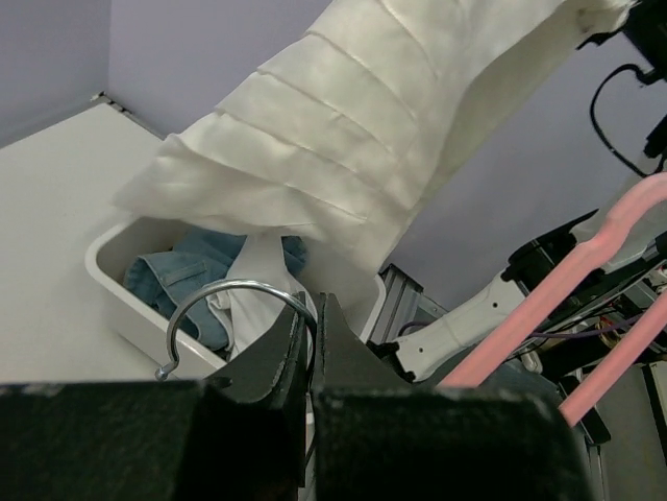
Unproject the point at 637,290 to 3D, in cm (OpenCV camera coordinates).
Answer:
(54.4, 6.3, 71.9)

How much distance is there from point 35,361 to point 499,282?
618mm

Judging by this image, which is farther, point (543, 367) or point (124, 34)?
point (543, 367)

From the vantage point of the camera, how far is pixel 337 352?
0.299ft

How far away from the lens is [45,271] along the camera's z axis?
61.0 cm

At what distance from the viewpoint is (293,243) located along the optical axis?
649 mm

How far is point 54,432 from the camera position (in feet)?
0.10

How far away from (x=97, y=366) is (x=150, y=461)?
632 millimetres

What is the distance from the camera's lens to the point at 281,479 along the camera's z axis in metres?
0.07

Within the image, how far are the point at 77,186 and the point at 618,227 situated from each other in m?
0.81

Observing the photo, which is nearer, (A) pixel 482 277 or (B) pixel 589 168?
(B) pixel 589 168

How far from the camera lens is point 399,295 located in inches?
35.51

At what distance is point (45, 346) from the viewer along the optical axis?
551mm

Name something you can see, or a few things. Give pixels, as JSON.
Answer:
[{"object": "pleats", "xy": [344, 137]}, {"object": "hook", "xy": [246, 284]}]

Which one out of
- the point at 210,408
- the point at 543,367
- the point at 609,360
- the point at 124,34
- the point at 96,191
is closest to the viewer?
the point at 210,408

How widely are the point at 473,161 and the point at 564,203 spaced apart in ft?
0.56

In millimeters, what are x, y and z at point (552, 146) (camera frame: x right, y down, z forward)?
(358, -175, 657)

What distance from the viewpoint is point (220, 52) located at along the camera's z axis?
0.76 m
